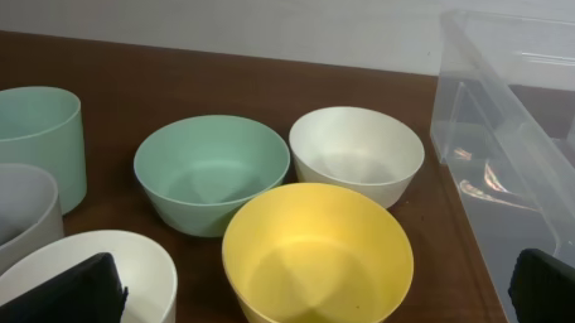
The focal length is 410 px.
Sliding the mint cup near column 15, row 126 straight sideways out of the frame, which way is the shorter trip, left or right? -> left
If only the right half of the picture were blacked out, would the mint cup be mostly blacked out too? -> no
